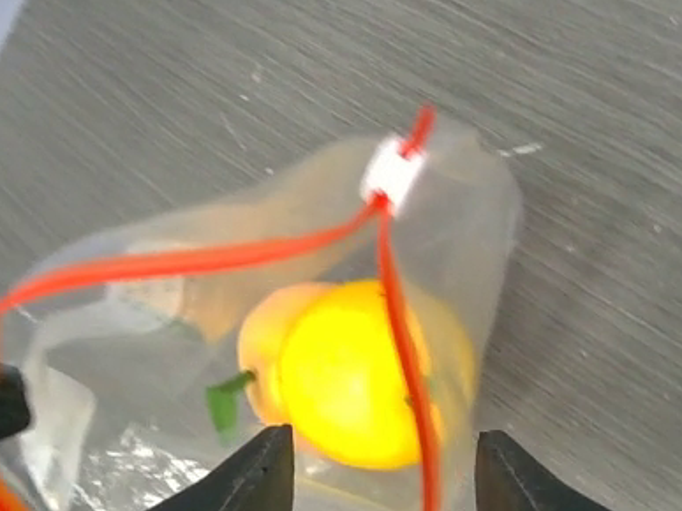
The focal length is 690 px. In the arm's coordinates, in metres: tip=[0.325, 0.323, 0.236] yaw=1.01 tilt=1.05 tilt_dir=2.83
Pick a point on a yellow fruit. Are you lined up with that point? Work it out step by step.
Yellow fruit: pixel (341, 377)
Where the gripper would land if lowered straight down: (561, 447)
Gap right in the picture ~ -0.063 m
Gap up in the picture ~ 0.027 m
Picture right, in the arm's axes = (cos(yaw), sin(yaw)) = (cos(1.01), sin(1.01)) = (0.532, 0.847)
Picture up, in the arm's axes = (-sin(yaw), cos(yaw)) = (-0.847, 0.532)
Move = gap right * picture right + gap up * picture up = -0.063 * (0.532, 0.847) + 0.027 * (-0.847, 0.532) = (-0.056, -0.039) m
Goal = tip + move = (0.325, 0.323) + (-0.056, -0.039) = (0.269, 0.284) m
Length of the move = sqrt((-0.056)**2 + (-0.039)**2) = 0.068 m
Lined up (within 0.02 m)? 0.068 >= 0.02, so no
